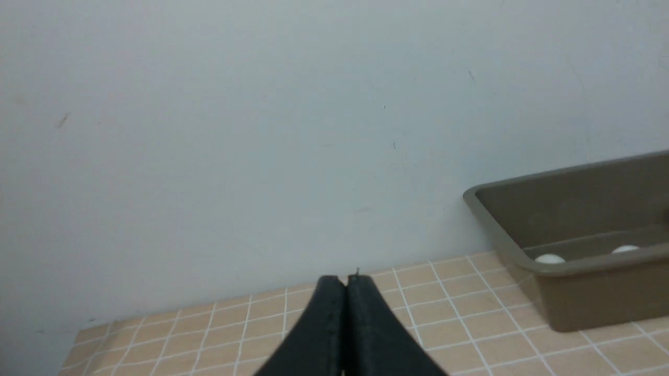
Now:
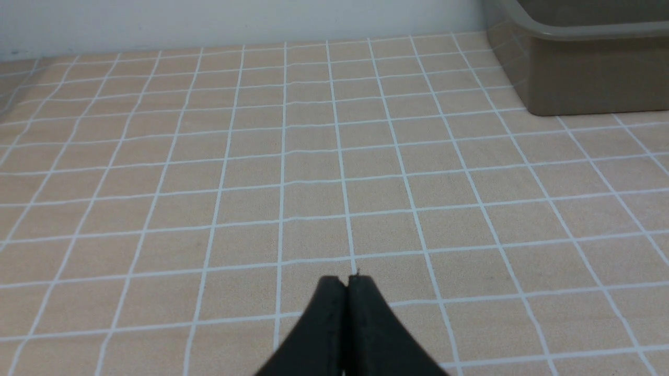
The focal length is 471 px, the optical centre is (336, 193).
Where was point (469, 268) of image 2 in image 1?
out of view
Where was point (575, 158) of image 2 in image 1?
[607, 375]
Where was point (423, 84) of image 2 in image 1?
[449, 309]
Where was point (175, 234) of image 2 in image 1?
out of view
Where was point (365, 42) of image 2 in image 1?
[391, 272]
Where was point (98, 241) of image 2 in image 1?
out of view
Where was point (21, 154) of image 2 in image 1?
out of view
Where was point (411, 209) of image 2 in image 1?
out of view
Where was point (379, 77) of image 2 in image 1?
[409, 306]
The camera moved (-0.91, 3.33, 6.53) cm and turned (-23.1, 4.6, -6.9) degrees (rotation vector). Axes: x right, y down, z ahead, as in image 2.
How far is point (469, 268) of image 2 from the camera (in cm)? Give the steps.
In image 1: out of view, so can't triangulate
Estimated depth ~ 29.8 cm
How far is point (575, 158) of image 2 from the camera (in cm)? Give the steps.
In image 1: (607, 375)
Lens distortion: small
Without the rotation = (607, 375) rotated by (23.1, -4.6, 6.9) degrees = (530, 199)
Disparity in x = 530 - 575 = -45 px
Pixels from centre = 530 - 336 = 194 px
Depth = (focal length * move right - pixels from centre * move ahead) / disparity = (471 * (-0.91) - 194 * 6.53) / (-45) = (-428.61 - 1266.82) / (-45) = -1695.43 / (-45) = 37.7 cm
